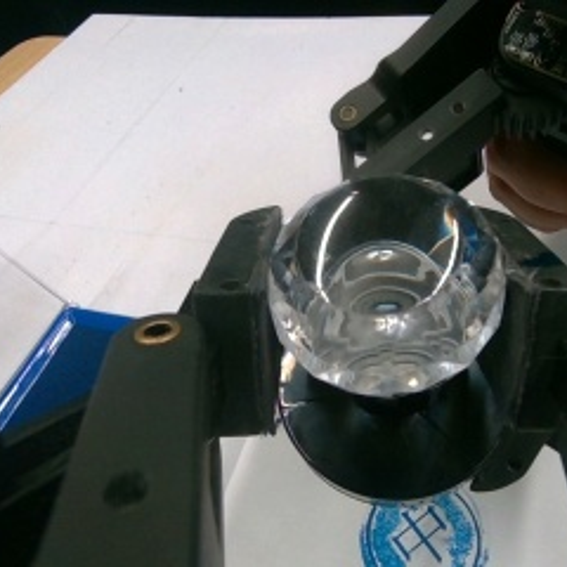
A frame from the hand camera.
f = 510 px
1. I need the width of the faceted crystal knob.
approximately 4 cm
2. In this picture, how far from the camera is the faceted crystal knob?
approximately 9 cm
